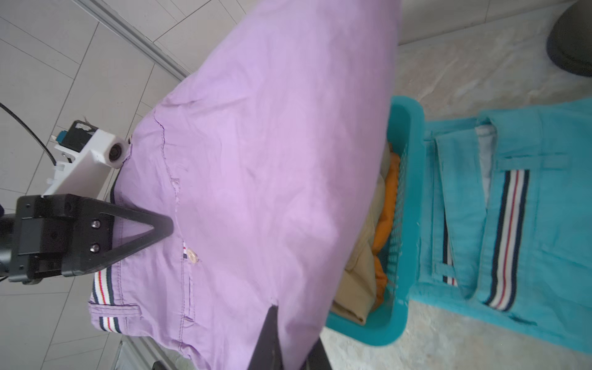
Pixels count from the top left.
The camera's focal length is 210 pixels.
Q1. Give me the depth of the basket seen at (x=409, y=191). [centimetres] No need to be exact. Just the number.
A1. 22

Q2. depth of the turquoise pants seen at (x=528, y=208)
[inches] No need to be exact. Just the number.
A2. 9

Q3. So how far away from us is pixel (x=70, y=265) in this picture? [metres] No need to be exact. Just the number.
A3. 0.20

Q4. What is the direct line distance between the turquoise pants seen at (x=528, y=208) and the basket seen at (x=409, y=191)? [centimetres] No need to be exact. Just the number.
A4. 13

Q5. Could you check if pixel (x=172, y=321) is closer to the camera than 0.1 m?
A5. No

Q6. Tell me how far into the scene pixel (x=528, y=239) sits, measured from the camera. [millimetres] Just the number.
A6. 217

